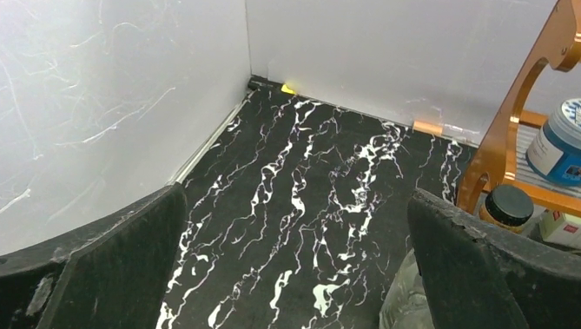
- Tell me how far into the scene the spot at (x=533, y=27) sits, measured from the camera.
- about 502 mm
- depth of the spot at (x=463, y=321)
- about 100 mm
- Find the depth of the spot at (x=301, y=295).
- about 459 mm
